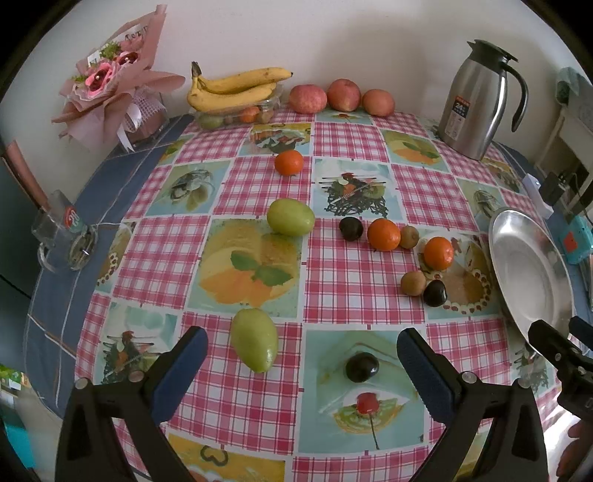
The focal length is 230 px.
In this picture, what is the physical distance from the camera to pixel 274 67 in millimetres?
327

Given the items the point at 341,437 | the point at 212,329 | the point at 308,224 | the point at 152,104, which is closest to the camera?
the point at 341,437

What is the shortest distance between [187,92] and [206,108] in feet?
0.625

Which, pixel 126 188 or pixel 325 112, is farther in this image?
pixel 325 112

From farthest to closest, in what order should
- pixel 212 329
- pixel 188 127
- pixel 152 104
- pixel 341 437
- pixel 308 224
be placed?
pixel 188 127
pixel 152 104
pixel 308 224
pixel 212 329
pixel 341 437

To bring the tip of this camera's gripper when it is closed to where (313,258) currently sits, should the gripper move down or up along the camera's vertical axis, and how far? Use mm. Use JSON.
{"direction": "up", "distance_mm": 37}

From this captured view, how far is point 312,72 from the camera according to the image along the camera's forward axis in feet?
1.209

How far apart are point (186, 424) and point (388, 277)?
241 mm

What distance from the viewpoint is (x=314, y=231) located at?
24.8 centimetres

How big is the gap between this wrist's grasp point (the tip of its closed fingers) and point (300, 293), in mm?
82

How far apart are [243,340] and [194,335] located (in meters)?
0.072

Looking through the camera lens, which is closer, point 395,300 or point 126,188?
point 395,300

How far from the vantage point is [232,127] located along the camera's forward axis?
375 mm

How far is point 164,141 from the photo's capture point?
0.382 meters

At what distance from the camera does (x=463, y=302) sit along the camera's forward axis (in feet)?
0.653

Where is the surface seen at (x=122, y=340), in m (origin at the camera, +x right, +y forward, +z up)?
(-0.197, 0.183, -0.088)

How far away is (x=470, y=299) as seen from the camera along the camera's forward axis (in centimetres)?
20.0

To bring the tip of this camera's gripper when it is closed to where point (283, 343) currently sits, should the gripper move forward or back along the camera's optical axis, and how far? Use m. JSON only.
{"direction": "forward", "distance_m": 0.058}

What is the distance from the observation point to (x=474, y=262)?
22.2 centimetres

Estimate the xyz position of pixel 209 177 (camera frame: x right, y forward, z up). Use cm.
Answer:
(-13.4, 30.1, 12.3)

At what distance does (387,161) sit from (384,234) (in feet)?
0.563

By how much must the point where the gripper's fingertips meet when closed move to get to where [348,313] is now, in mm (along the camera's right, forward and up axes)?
(43, 70, -13)

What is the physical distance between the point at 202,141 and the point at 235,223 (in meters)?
0.228

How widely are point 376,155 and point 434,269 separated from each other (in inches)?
8.03

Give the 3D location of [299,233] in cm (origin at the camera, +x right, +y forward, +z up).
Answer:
(-0.1, 22.8, 2.8)

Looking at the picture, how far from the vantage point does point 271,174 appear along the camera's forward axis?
297 millimetres

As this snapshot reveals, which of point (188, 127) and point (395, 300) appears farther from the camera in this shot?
point (188, 127)
